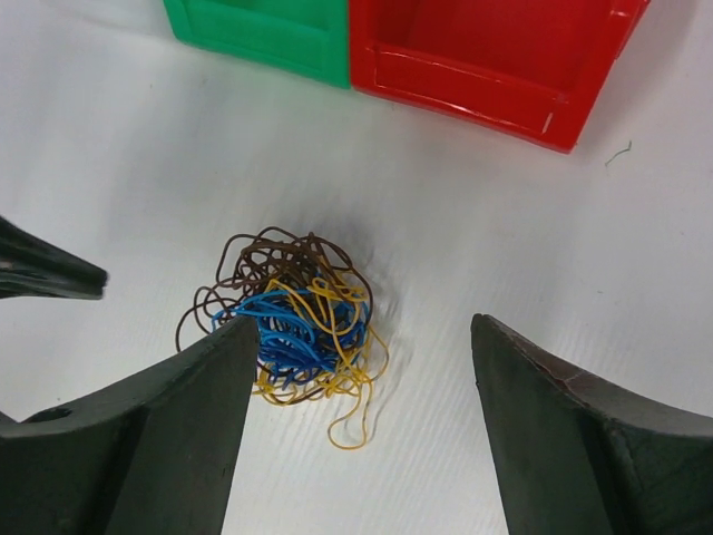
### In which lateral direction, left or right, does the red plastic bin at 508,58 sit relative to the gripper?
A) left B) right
B)

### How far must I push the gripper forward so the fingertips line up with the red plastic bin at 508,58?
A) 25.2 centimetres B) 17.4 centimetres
B)

